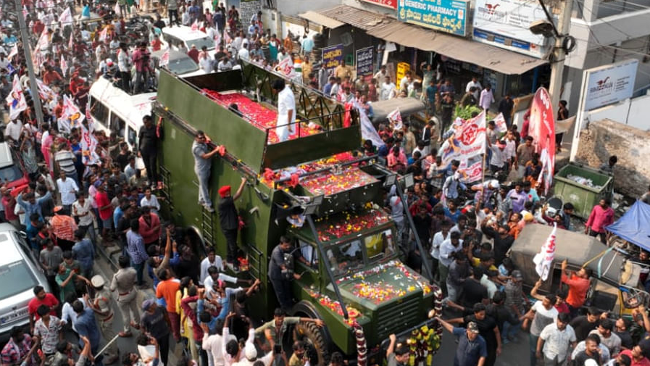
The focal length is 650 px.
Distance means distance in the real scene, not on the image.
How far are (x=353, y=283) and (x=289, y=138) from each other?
116 inches

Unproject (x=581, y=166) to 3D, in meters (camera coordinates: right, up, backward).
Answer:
(5.70, 0.38, -14.63)

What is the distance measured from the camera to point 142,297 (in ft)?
38.6

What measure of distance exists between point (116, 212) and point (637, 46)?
51.5 feet

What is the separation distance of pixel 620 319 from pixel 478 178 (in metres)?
4.97

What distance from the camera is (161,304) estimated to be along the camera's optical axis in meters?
9.67

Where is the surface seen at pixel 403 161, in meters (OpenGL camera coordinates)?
(1.73, 0.48, -14.29)

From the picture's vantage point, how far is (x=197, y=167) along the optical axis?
35.3 ft

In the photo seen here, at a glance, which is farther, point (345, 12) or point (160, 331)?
point (345, 12)

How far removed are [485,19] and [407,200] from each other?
8901mm

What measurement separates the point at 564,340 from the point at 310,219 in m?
3.70

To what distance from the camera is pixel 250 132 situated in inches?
387

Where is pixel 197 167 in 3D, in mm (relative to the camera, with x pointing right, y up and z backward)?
(-2129, 267, -10739)

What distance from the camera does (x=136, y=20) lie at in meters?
27.7

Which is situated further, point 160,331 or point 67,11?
point 67,11

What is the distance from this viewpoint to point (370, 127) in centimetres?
1366

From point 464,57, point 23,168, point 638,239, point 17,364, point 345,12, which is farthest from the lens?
point 345,12

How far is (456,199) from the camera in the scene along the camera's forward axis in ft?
43.7

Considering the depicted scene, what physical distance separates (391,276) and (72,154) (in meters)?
8.07

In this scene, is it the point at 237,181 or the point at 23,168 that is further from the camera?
the point at 23,168

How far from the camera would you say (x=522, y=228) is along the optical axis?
461 inches

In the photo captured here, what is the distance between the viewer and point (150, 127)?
1274cm

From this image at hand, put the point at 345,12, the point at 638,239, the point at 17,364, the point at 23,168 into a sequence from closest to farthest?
the point at 17,364 < the point at 638,239 < the point at 23,168 < the point at 345,12
